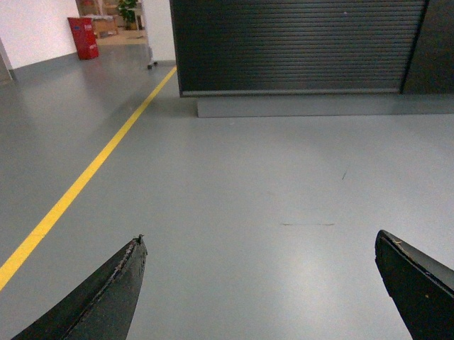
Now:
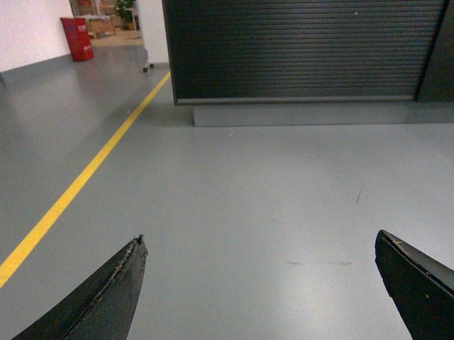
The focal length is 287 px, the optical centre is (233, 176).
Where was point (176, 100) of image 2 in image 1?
[182, 93]
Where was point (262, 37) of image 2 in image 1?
[260, 35]
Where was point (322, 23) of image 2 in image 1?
[315, 22]
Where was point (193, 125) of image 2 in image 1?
[197, 116]
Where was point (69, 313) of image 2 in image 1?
on the gripper
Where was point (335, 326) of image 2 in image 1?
[320, 271]
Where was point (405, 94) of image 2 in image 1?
[391, 87]
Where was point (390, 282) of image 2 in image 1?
on the gripper
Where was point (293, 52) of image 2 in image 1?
[288, 48]
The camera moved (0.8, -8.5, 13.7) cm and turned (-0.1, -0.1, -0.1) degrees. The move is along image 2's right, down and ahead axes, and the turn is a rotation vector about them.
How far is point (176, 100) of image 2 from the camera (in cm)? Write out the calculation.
Match in image 1: (182, 93)
Lens distortion: small
Corrected for the turn = (182, 93) rotated by (0.1, 0.1, 0.1) degrees = (183, 92)
Disparity in y = 92 - 100 = -8 px, too small to triangulate
Depth by eye ≈ 157.6 cm
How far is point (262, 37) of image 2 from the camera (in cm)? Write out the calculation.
Match in image 1: (260, 35)
Lens distortion: small
Corrected for the turn = (260, 35) rotated by (0.1, 0.1, 0.1) degrees = (261, 34)
Disparity in y = 34 - 37 = -3 px, too small to triangulate
Depth by eye ≈ 140.2 cm
